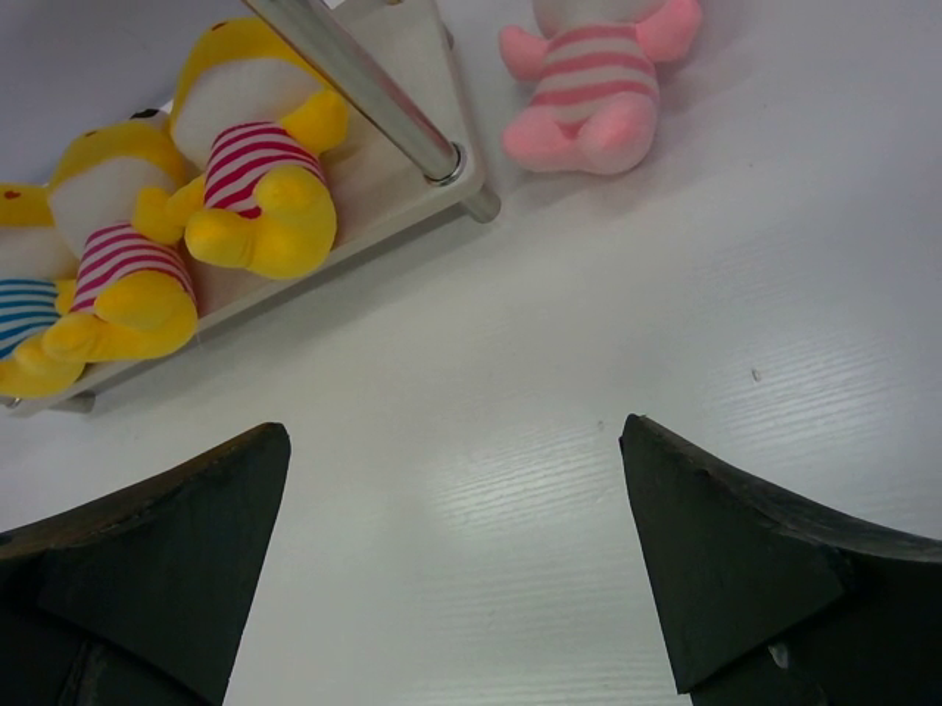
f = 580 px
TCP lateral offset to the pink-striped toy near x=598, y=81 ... 3.1 inches right.
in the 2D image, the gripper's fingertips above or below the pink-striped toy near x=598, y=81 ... Below.
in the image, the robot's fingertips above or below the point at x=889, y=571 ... Above.
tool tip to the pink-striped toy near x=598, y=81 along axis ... 9.9 inches.
